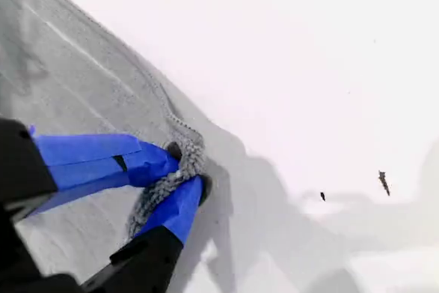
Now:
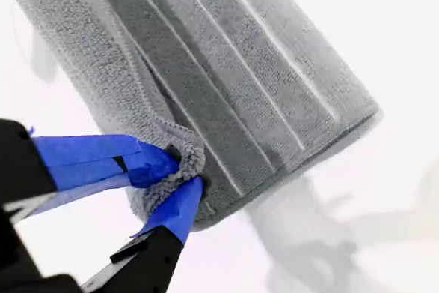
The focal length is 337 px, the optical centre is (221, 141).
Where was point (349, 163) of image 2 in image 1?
out of view
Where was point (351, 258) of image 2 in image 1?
out of view
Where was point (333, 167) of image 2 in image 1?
out of view
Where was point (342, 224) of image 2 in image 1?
out of view
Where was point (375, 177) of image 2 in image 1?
out of view
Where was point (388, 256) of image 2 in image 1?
out of view
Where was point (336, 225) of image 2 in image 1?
out of view
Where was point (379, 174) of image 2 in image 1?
out of view
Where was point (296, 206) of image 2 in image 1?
out of view
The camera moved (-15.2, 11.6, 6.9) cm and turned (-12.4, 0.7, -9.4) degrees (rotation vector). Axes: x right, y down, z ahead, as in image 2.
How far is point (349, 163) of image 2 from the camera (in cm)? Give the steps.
Match in image 1: out of view, so can't triangulate
Estimated depth ≈ 18.4 cm
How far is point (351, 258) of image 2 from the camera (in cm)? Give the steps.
Match in image 1: out of view, so can't triangulate
Estimated depth ≈ 19.4 cm
